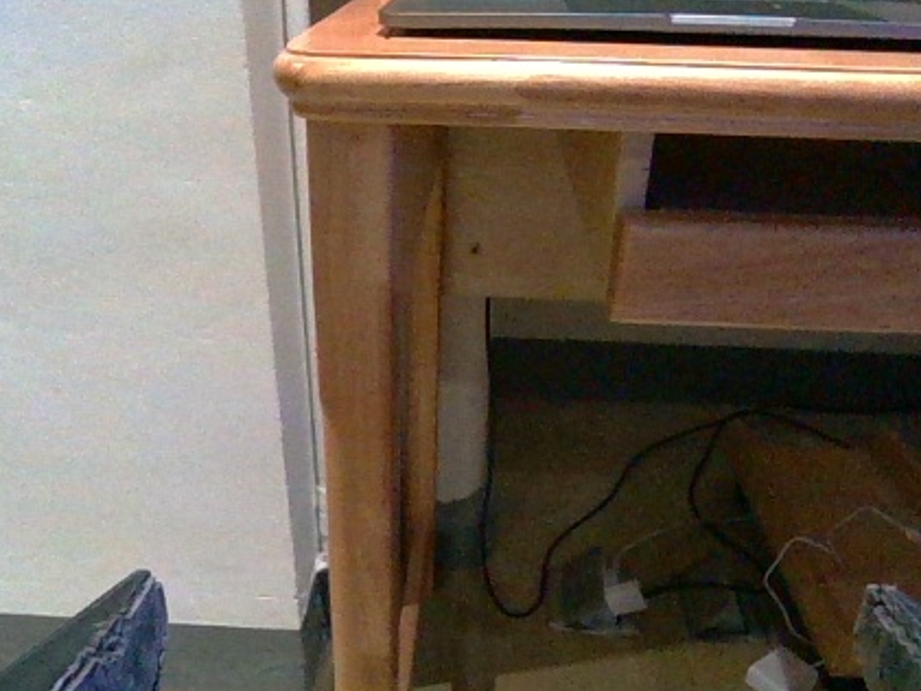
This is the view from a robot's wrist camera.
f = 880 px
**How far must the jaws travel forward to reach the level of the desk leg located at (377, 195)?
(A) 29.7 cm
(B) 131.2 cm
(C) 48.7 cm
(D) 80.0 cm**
(A) 29.7 cm

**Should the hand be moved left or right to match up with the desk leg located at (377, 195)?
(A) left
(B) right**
(A) left

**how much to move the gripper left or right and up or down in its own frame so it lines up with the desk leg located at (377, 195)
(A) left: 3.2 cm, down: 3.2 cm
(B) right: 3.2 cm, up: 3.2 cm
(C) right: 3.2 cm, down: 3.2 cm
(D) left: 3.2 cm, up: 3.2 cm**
(A) left: 3.2 cm, down: 3.2 cm

